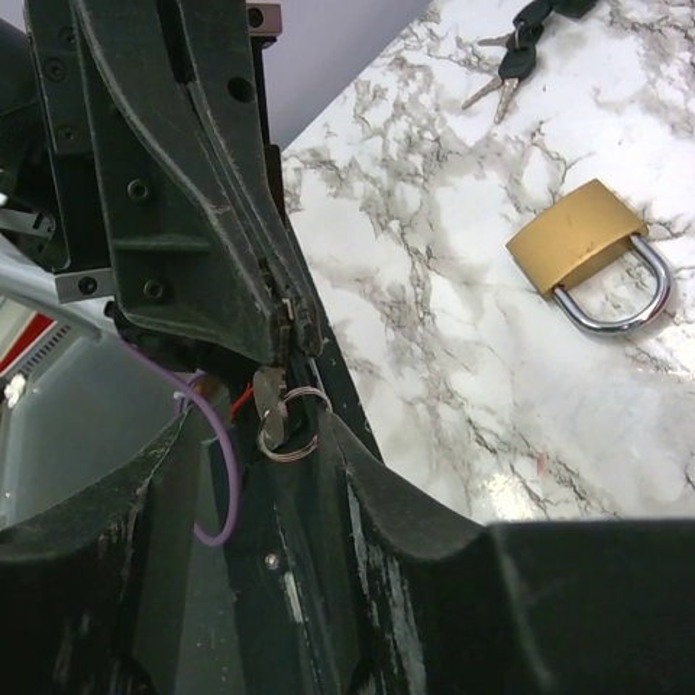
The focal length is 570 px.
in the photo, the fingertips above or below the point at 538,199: Below.
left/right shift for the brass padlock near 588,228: Right 19.1cm.
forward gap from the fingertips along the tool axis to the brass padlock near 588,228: 19.1cm.
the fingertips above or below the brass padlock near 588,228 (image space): Below.
